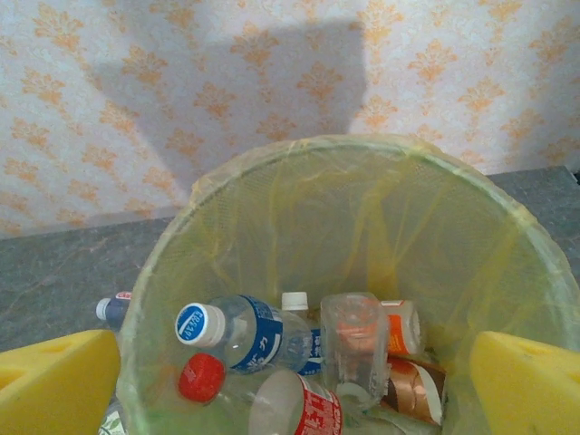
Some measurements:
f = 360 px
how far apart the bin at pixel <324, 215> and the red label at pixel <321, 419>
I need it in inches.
Close to 6.8 inches.
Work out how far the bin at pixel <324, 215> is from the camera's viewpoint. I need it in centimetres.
About 34.2 centimetres from the camera.
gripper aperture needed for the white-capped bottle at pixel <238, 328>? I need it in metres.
roughly 0.059 metres
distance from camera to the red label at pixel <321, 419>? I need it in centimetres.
27.4 centimetres.
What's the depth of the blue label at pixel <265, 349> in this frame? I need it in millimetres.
Approximately 294 millimetres.
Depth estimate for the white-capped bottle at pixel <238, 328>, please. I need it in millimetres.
It's about 274 millimetres away.
